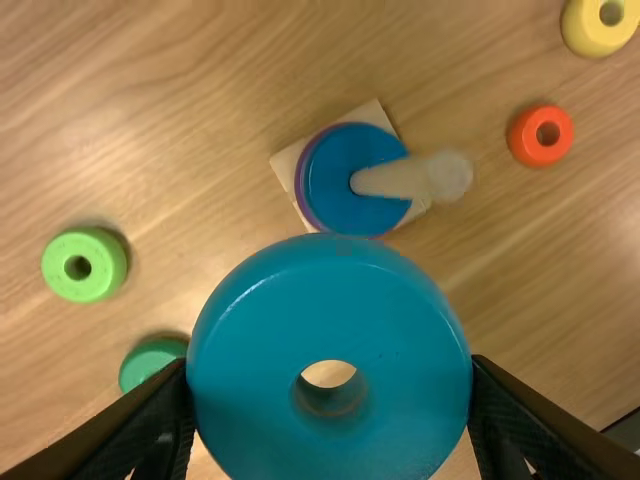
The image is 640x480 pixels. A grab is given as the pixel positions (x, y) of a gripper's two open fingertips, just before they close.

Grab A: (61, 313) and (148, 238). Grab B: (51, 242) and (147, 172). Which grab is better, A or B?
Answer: A

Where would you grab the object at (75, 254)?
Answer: [[69, 214], [114, 309]]

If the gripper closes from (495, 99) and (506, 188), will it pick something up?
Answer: No

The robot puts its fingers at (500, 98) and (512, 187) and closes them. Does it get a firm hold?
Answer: No

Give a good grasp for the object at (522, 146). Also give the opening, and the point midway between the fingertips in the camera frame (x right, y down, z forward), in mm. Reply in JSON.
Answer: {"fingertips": [[528, 93], [538, 181]], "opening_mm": 65, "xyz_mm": [155, -73, 286]}

